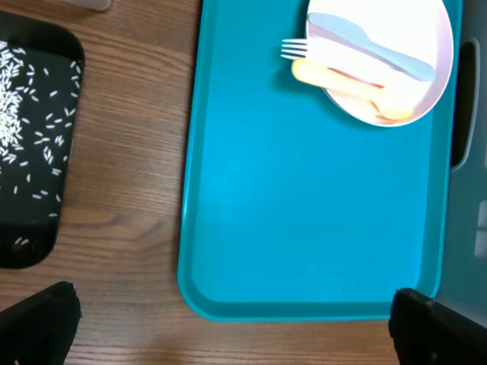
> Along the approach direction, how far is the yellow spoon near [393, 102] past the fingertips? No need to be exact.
~30 centimeters
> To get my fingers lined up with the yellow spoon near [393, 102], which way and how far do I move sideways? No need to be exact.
Right: 18 centimeters
